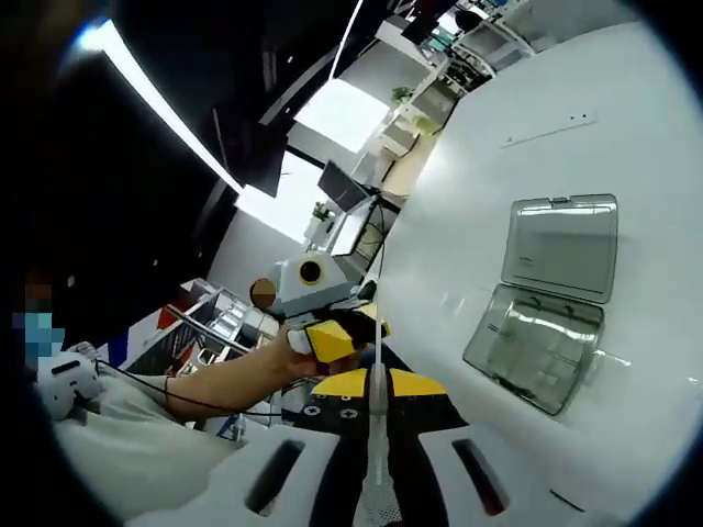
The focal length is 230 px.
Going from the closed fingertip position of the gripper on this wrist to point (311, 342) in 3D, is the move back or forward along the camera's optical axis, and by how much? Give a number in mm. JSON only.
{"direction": "forward", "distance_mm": 52}

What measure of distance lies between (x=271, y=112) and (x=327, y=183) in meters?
3.477

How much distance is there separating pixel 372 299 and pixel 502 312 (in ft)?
1.603

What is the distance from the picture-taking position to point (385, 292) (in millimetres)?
690

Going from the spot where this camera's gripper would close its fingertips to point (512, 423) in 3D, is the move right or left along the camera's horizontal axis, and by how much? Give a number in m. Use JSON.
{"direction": "right", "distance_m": 0.165}

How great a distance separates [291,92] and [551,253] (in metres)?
4.705

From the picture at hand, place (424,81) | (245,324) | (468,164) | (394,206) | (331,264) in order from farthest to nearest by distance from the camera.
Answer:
(424,81), (245,324), (394,206), (468,164), (331,264)

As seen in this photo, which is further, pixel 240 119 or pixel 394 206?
pixel 394 206

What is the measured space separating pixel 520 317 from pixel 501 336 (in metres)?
0.039

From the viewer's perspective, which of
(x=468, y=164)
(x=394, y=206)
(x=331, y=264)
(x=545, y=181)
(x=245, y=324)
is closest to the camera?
(x=331, y=264)

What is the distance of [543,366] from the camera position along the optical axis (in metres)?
0.205

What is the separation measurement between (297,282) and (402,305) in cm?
37.5

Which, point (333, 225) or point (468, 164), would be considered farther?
point (333, 225)

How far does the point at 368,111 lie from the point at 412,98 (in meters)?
1.404

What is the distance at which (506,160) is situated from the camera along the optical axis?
0.441m

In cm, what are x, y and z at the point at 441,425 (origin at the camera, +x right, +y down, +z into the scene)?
(2.3, 5.2, 6.0)

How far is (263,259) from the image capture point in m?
3.792

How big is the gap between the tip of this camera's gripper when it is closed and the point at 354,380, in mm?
41

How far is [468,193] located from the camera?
1.764 ft

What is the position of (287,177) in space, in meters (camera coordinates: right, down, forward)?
(-1.503, -1.632, 3.787)

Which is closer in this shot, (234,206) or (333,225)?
(333,225)

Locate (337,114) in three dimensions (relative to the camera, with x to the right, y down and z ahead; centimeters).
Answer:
(-65.9, -310.5, 394.2)

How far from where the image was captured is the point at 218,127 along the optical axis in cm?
65.1

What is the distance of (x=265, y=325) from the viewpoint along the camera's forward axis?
118.24 inches

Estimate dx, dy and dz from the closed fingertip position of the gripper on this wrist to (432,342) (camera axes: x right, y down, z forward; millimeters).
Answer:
(107, 87, 288)

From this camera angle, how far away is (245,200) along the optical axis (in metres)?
3.602

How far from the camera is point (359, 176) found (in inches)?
88.89
